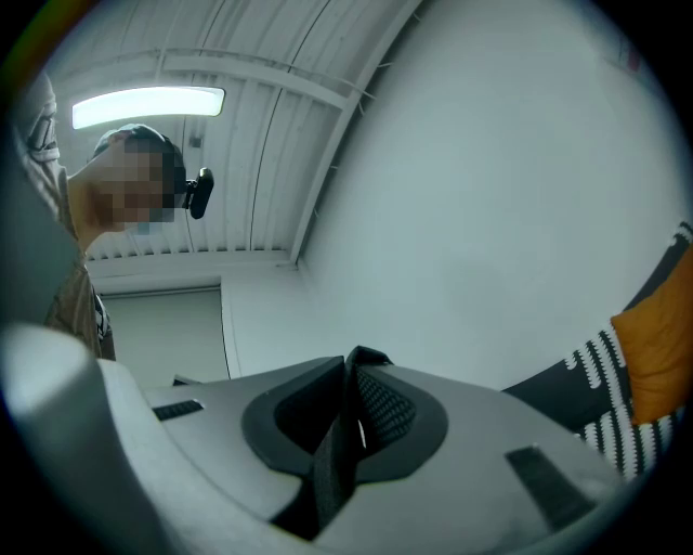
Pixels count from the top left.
Depth comparison between the spot at pixel <442, 137> and the spot at pixel <278, 159>: which is farther? Answer in a sentence.
Answer: The spot at pixel <278, 159> is more distant.
Camera-to-spot at pixel <441, 348> range? Tell me briefly.
Answer: Looks like 0.79 m.
How far do you reckon the spot at pixel <457, 149> is from the spot at pixel <291, 234>? Answer in a sentence.
Answer: The distance is about 2.02 m.
Can you tell how far the spot at pixel <457, 149> is from the camera? Tell me briefly.
Answer: Maybe 0.62 m.
Report the depth value at the spot at pixel <259, 171>. Answer in a sentence.
Answer: It's about 1.33 m away.
Tell me: the spot at pixel <291, 234> or the spot at pixel <323, 189>, which is nearer the camera? Answer in a sentence.
Answer: The spot at pixel <323, 189> is closer to the camera.
